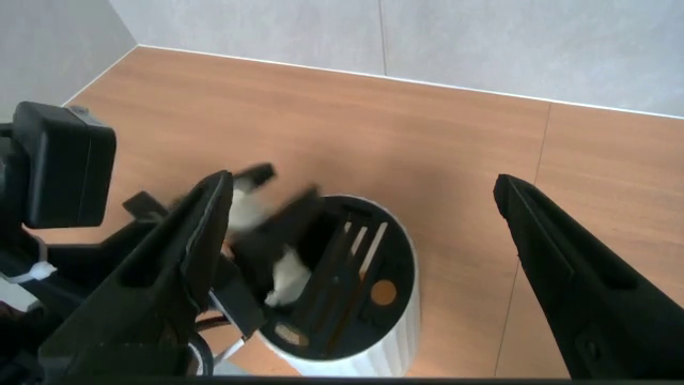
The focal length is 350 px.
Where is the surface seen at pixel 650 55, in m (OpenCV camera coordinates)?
(0.472, -0.207, 0.525)

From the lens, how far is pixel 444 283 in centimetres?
47.3

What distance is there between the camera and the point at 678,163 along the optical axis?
518mm

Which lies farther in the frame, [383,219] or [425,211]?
[425,211]

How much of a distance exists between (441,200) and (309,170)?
241 mm

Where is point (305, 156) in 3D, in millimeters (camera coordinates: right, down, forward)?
(-67, -66, 666)

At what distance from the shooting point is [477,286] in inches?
18.22

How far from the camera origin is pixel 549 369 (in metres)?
0.393

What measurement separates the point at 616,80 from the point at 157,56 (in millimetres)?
1103

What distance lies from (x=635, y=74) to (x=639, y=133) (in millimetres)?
94

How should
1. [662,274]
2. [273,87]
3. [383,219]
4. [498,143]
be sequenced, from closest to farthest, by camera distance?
1. [383,219]
2. [662,274]
3. [498,143]
4. [273,87]

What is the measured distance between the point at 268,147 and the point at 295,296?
1.540 feet

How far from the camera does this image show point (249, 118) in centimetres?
76.9

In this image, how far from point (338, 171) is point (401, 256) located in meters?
0.365

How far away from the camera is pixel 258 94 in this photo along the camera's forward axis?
813mm

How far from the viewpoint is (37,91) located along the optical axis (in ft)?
2.803

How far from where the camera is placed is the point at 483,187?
0.546m

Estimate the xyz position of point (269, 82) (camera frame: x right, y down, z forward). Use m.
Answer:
(-0.168, -0.259, 0.834)

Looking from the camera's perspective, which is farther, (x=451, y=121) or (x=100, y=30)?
(x=100, y=30)

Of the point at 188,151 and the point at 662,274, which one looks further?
the point at 188,151

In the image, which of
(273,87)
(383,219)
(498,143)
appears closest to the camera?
(383,219)

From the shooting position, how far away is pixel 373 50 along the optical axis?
2.376 feet

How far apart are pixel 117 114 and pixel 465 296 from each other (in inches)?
36.08
